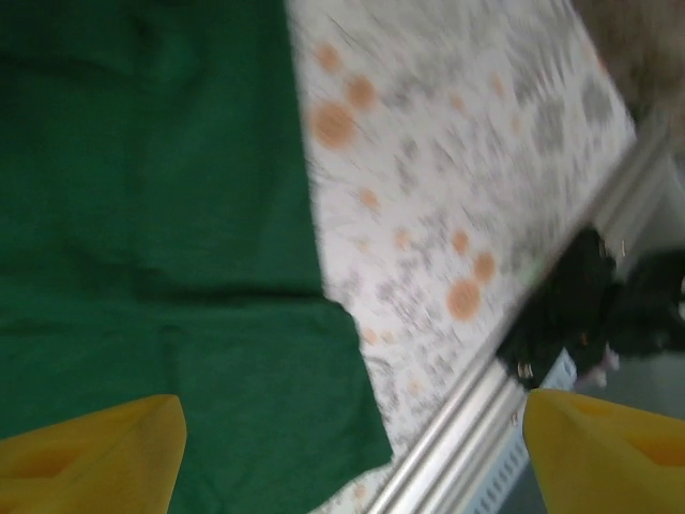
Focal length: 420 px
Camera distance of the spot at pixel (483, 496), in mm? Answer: ~406 millimeters
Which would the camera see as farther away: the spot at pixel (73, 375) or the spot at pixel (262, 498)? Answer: The spot at pixel (262, 498)
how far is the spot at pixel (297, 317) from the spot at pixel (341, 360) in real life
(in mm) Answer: ~54 millimeters
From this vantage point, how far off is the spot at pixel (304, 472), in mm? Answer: ~321 millimeters
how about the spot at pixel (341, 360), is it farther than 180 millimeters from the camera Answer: Yep
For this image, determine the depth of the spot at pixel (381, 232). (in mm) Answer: ~360 millimeters
